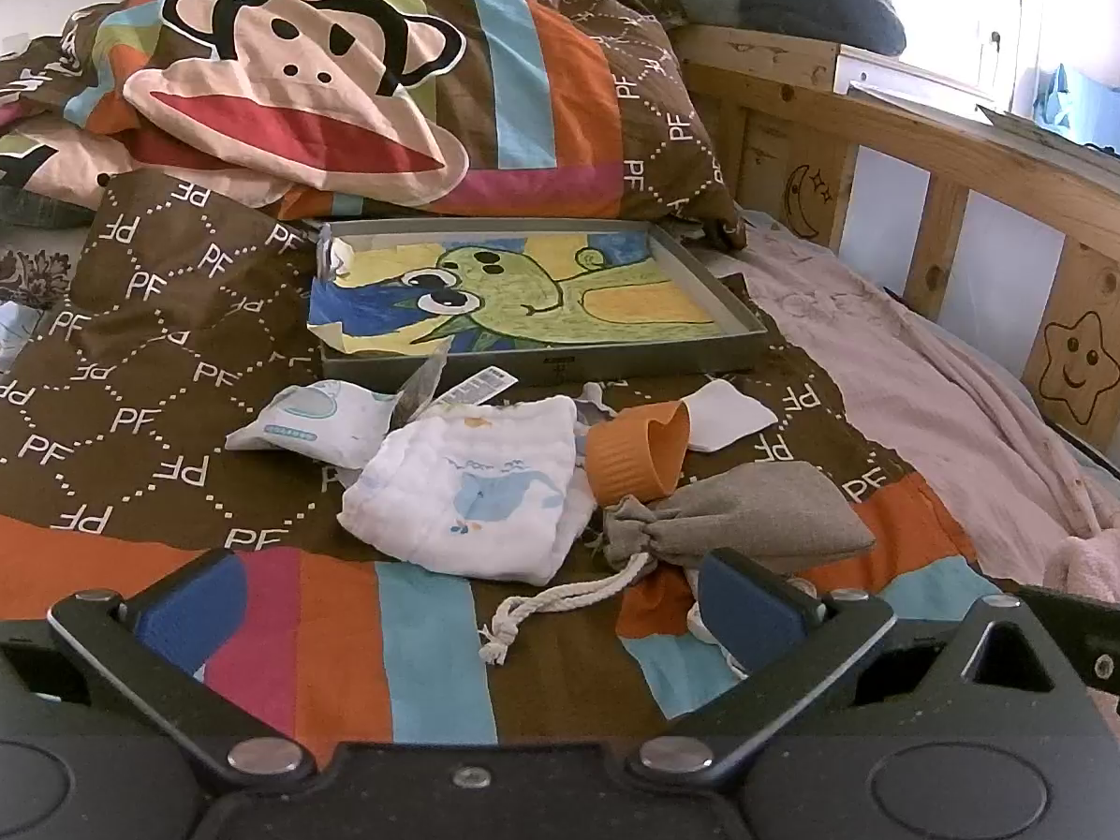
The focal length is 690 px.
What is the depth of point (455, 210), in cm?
74.2
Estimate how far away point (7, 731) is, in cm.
5.1
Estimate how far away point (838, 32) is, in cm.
102.7
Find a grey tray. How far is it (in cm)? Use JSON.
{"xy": [722, 350], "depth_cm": 55.7}
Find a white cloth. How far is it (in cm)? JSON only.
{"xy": [482, 493], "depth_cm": 38.9}
